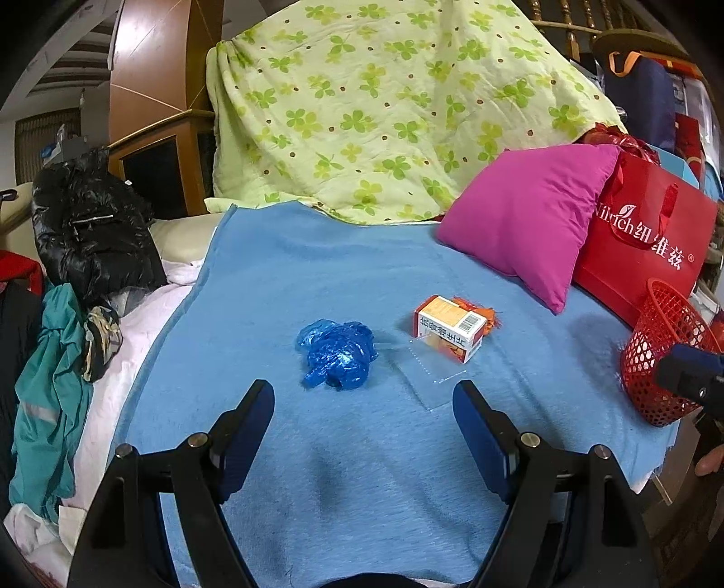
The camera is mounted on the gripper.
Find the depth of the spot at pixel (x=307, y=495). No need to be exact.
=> It's about 20 cm away.
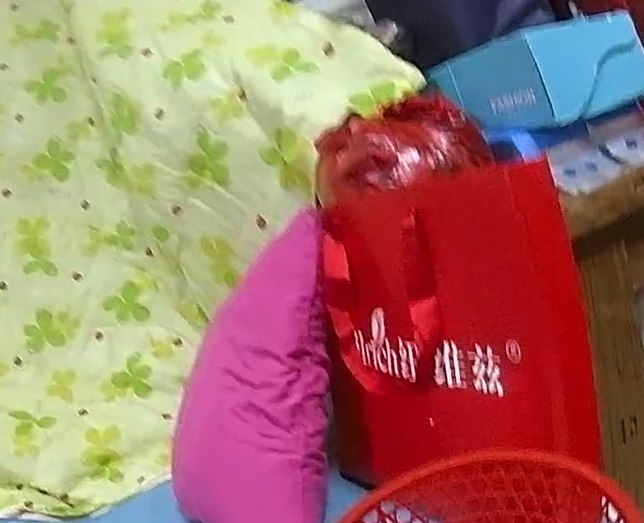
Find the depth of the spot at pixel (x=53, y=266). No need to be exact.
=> It's about 119 cm away.
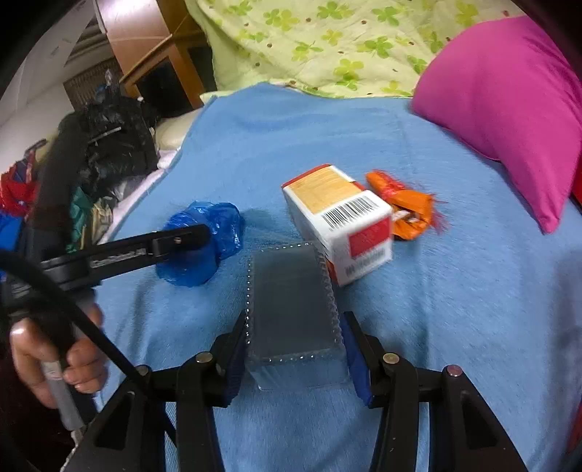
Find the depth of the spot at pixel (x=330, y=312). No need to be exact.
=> It's about 11 cm away.
